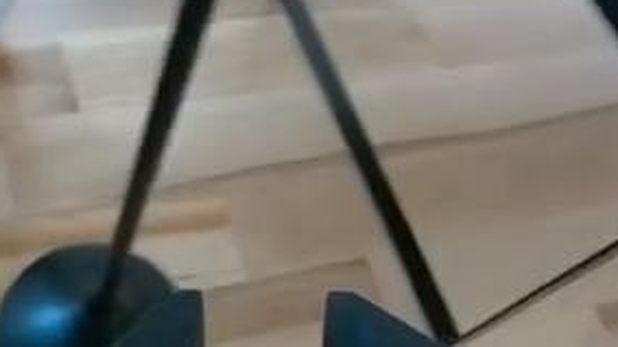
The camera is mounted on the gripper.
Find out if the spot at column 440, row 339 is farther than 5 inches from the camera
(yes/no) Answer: Yes.
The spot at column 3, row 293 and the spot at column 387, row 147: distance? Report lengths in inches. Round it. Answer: Roughly 7 inches.
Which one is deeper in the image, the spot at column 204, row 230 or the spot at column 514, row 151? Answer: The spot at column 514, row 151.
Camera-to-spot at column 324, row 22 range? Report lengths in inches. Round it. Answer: Roughly 13 inches.
